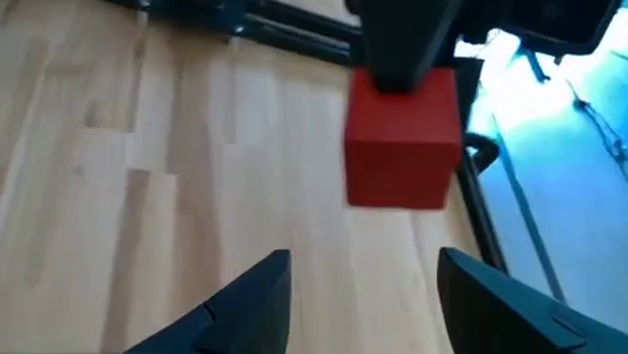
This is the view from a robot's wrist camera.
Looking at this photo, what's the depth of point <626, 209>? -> about 2.582 metres
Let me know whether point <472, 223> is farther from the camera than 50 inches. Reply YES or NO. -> NO
